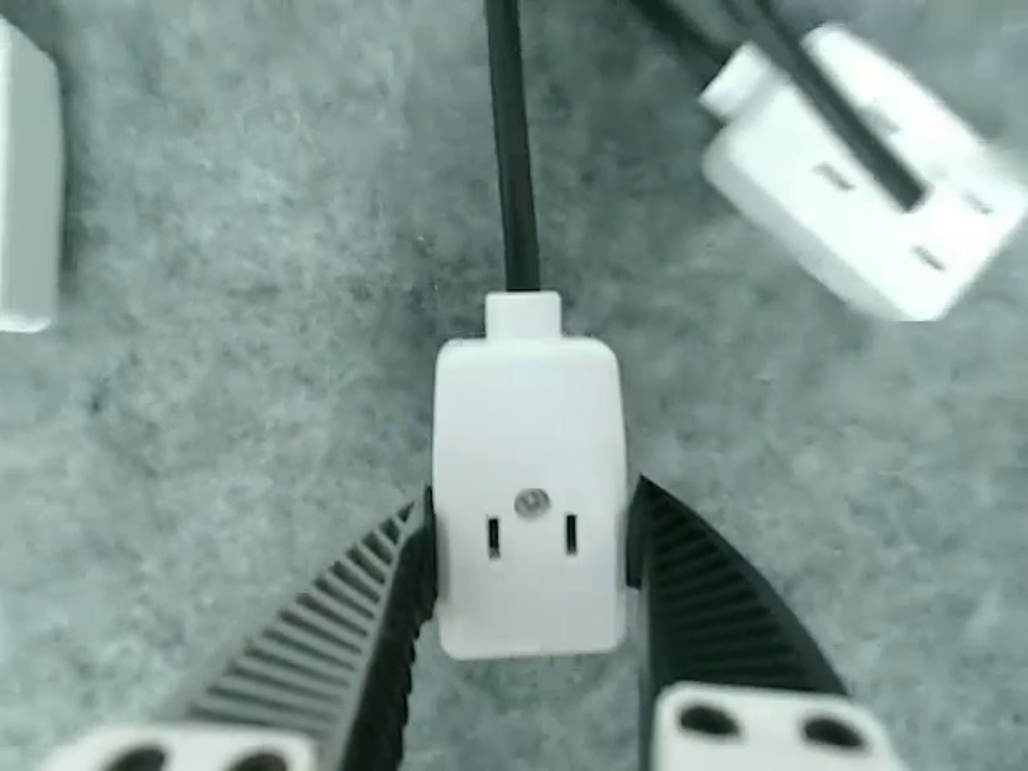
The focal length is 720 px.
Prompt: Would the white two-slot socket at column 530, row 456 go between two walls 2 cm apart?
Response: No

